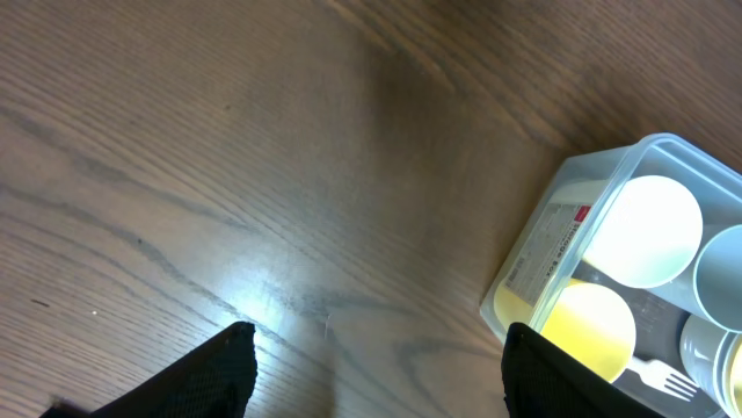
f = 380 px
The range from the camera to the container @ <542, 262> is 26.8 cm.
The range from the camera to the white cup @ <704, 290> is 26.3 cm.
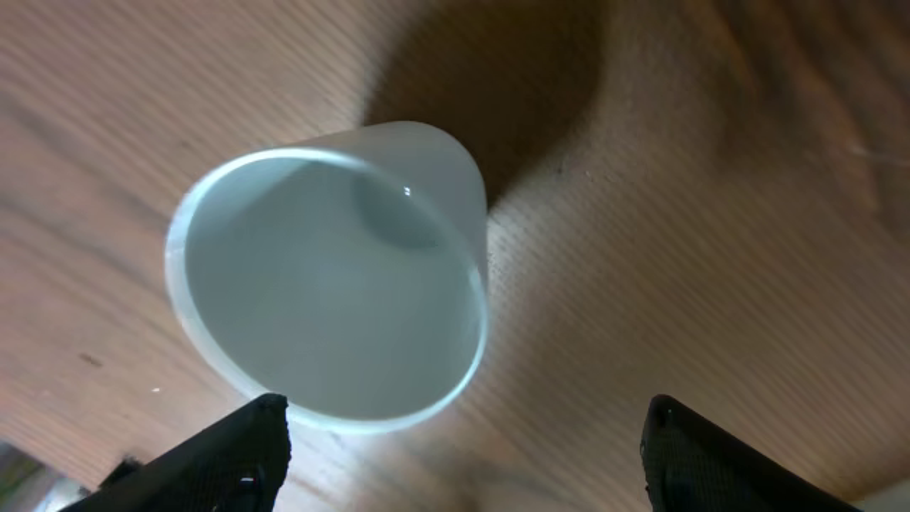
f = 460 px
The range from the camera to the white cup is 16.5 cm.
